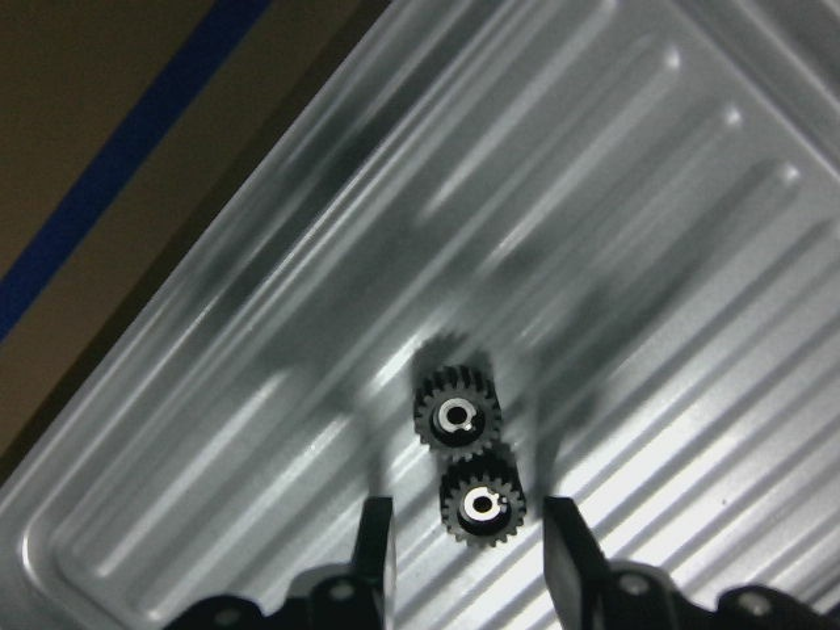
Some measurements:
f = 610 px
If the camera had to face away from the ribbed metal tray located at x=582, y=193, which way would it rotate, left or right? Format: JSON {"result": "left"}
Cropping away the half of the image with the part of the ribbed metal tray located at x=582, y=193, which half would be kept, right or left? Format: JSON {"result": "left"}
